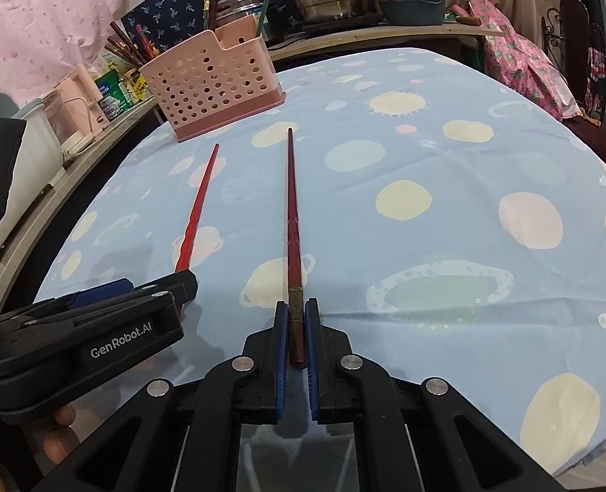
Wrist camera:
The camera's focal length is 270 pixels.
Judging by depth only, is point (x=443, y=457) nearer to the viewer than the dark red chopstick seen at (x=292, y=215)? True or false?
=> True
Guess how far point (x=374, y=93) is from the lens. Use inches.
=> 11.2
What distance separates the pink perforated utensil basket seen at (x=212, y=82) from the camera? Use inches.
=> 12.5
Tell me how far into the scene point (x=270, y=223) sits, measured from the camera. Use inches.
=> 7.2
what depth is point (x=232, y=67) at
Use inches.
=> 12.0
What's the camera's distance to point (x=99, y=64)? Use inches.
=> 30.1
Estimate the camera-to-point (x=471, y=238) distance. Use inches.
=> 5.0
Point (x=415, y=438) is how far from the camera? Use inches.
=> 2.4
